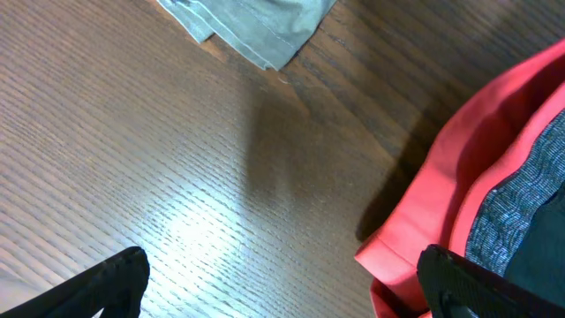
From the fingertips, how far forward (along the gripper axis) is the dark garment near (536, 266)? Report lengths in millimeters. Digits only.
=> 52
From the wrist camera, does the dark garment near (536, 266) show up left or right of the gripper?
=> right
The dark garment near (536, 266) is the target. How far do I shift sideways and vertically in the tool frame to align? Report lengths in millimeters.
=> 149 right, 58 down
